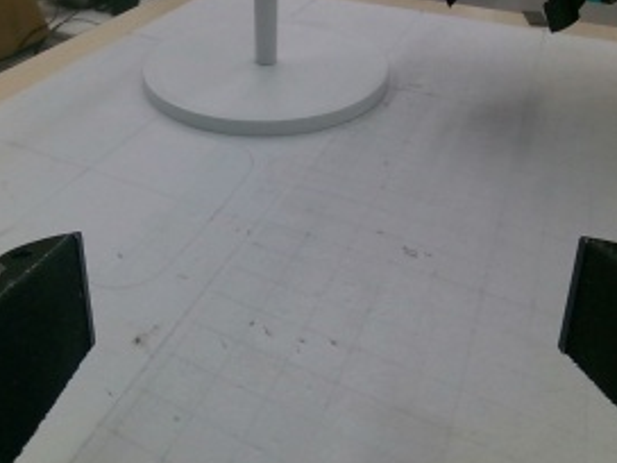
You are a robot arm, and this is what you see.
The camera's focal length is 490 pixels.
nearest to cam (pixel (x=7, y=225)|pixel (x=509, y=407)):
Pixel (x=509, y=407).
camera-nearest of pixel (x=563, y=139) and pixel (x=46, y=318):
Pixel (x=46, y=318).
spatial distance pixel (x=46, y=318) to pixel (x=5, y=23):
88 inches.
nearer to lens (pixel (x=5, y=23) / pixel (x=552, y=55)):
Pixel (x=552, y=55).
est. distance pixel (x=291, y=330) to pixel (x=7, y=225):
7 inches.
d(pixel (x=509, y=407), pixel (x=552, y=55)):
16 inches.
